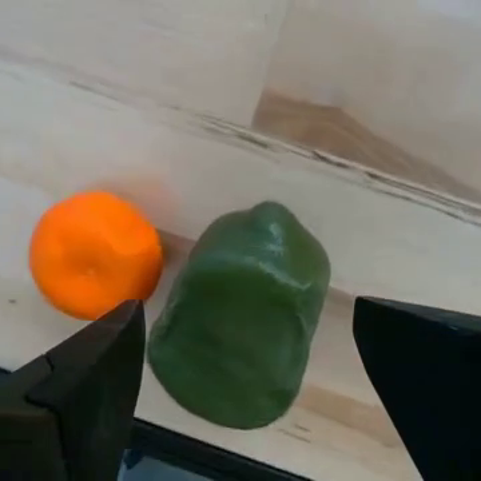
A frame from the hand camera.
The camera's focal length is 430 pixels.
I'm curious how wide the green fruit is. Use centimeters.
4.1

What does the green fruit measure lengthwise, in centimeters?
6.6

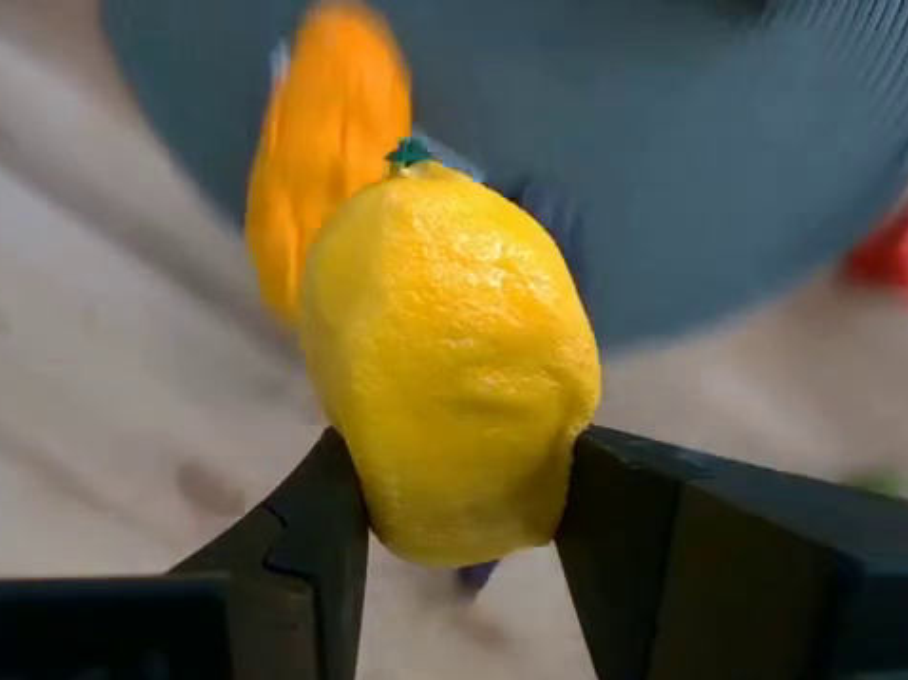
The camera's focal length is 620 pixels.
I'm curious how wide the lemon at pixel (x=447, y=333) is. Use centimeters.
3.9

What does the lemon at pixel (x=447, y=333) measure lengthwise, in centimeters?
5.8

